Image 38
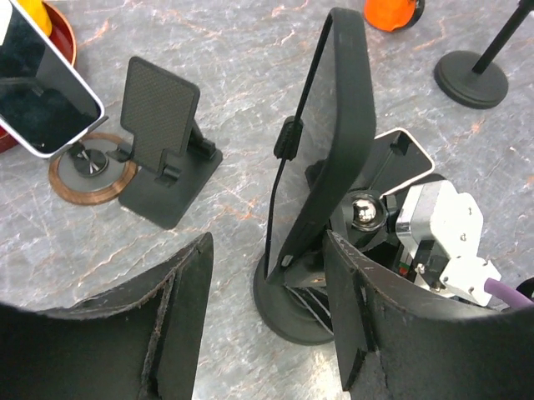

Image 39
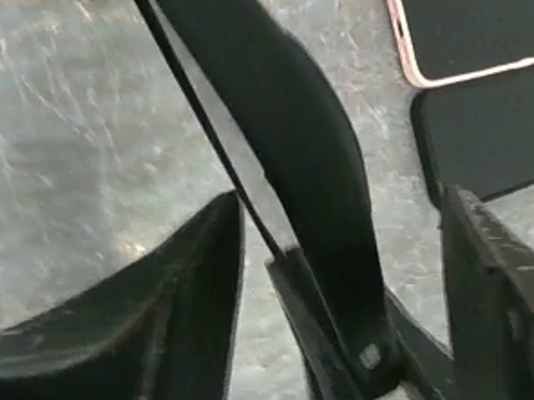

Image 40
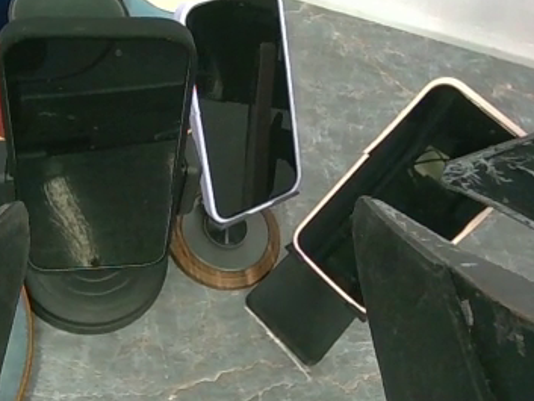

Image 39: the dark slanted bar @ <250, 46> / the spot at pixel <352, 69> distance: 29.4 centimeters.
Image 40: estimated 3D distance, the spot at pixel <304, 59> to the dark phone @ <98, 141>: 40.7 centimeters.
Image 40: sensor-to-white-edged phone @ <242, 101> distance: 38.0 centimeters.
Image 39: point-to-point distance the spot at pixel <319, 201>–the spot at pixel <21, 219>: 23.8 centimeters.
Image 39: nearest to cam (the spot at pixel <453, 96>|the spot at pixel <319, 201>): The spot at pixel <319, 201>.
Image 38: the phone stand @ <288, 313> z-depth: 31.7 centimeters.
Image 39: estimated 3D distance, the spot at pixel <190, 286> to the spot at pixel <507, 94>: 38.2 centimeters.
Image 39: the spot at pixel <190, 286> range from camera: 10.2 centimeters.
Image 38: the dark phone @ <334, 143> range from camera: 9.7 centimeters.
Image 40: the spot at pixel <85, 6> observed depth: 46.4 centimeters.
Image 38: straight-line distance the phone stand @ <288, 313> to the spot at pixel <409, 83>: 39.2 centimeters.
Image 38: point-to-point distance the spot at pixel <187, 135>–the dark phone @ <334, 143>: 20.9 centimeters.
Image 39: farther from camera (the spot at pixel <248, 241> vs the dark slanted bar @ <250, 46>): The spot at pixel <248, 241>.
